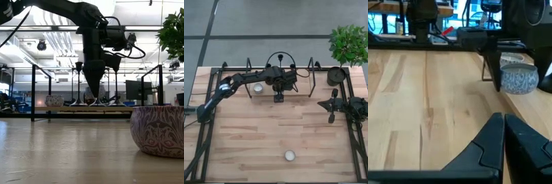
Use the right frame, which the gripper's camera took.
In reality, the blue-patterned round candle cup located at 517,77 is 5.5 cm wide.
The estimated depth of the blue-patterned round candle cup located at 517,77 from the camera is 31.8 cm.
